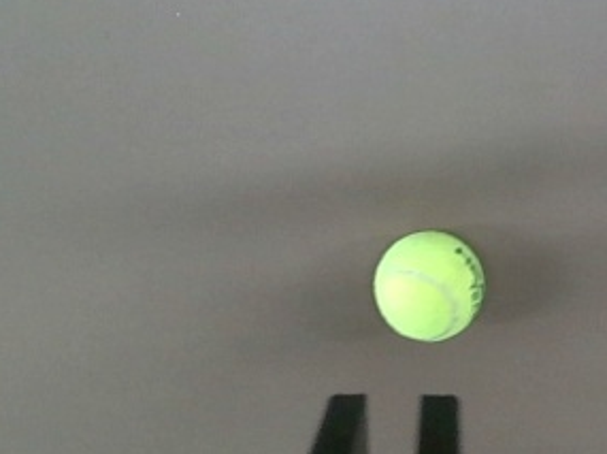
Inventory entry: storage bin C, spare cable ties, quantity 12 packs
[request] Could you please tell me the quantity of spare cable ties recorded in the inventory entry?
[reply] The recorded quantity is 12 packs.
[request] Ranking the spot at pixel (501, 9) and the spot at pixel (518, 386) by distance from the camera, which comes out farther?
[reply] The spot at pixel (518, 386)
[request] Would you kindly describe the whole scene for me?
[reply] A bright yellow-green tennis ball with dark printing on it sits on a plain grey surface. Soft shadows fall across the surface, and two dark, blurry gripper fingers reach in from the bottom edge.
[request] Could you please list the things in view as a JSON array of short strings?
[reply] ["yellow-green tennis ball", "two dark gripper fingers", "plain grey surface"]
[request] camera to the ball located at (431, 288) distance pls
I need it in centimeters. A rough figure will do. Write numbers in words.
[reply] Forty-nine centimetres
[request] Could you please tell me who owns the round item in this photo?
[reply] I'm sorry, but I can't tell from the photo who owns it.
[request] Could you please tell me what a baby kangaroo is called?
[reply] A baby kangaroo is called a joey.
